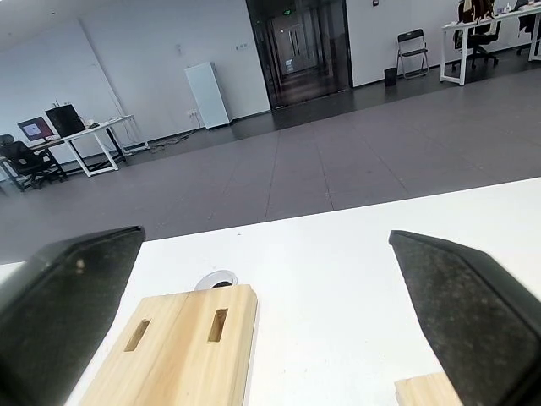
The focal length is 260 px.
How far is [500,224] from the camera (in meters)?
0.30

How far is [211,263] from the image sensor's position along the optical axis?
0.38 m

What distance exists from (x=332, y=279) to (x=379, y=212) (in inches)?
6.03

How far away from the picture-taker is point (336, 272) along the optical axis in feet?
0.99

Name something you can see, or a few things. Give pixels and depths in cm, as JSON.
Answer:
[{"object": "small round disc", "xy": [221, 279], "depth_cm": 33.8}]

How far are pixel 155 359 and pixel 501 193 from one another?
479mm

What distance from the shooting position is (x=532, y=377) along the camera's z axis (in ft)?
0.14

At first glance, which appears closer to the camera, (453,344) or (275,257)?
(453,344)

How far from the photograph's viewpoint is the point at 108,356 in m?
0.27

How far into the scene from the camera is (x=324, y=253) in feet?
1.10

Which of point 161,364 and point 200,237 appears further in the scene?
point 200,237

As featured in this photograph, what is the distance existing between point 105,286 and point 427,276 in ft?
0.31

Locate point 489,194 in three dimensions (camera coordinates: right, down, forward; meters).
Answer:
(0.307, -0.033, 0.359)

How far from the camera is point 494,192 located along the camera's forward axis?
358 mm

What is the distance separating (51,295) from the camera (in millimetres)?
55

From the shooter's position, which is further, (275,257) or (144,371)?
(275,257)

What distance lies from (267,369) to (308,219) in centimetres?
24.2

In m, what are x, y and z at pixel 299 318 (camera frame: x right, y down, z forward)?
(0.030, 0.101, 0.259)
